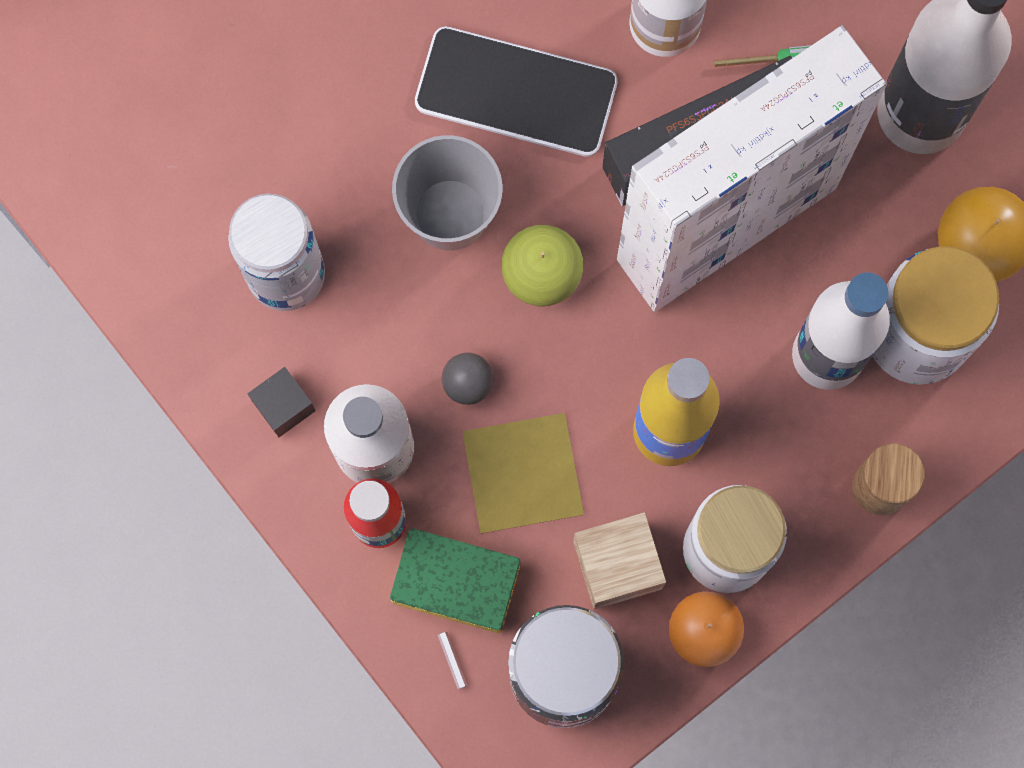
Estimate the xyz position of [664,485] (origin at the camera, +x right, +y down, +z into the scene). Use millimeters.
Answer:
(125, 83, 1961)

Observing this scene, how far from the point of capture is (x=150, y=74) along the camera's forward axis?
202.8 cm

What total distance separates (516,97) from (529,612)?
43.3 centimetres

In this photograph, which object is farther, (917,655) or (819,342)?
(917,655)

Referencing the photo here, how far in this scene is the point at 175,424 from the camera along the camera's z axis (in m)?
1.973

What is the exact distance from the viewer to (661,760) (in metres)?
2.640

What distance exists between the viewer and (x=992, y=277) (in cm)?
184.8

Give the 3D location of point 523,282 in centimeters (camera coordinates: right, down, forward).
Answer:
(0.9, -8.2, 193.9)

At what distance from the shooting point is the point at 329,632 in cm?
266.7

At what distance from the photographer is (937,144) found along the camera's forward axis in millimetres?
1986

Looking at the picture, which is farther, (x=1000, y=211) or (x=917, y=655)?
(x=917, y=655)

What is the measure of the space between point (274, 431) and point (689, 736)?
2.858 ft

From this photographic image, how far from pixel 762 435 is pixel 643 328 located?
0.132 m

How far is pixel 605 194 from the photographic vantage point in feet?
6.583

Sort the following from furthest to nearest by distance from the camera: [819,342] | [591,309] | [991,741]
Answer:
[991,741] → [591,309] → [819,342]

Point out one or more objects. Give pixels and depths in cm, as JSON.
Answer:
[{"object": "ball", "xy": [467, 378], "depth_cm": 193.5}, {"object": "bottle", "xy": [369, 434], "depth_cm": 182.0}]

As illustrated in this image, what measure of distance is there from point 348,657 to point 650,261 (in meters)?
0.935

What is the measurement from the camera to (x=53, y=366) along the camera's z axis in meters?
2.724
